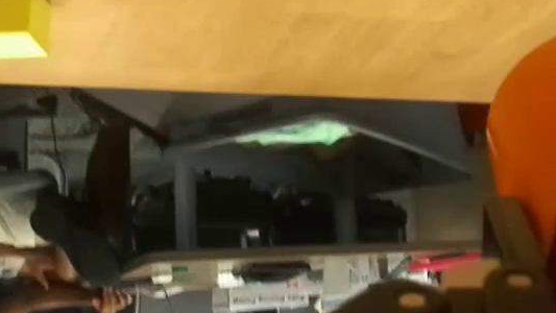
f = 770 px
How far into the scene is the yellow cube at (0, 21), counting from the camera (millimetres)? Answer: 373
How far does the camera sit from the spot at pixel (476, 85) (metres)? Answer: 0.572
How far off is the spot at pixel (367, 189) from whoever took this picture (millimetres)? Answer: 2806
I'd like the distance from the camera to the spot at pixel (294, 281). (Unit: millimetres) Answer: 2398
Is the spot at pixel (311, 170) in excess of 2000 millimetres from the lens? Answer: Yes.
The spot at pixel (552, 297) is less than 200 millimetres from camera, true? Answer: Yes.
